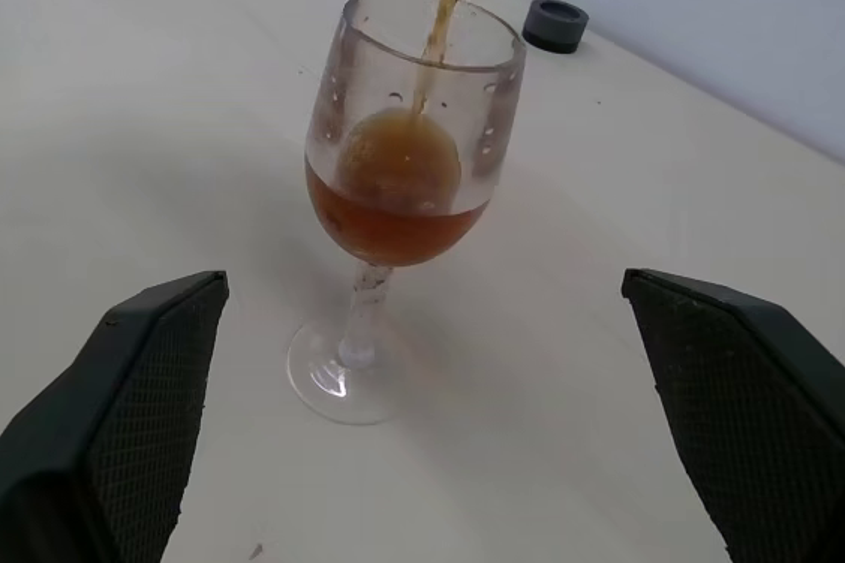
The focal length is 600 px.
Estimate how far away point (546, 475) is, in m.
0.274
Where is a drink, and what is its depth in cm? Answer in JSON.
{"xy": [390, 196], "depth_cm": 20.0}
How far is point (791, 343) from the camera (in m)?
0.070
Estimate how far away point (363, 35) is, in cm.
18.2
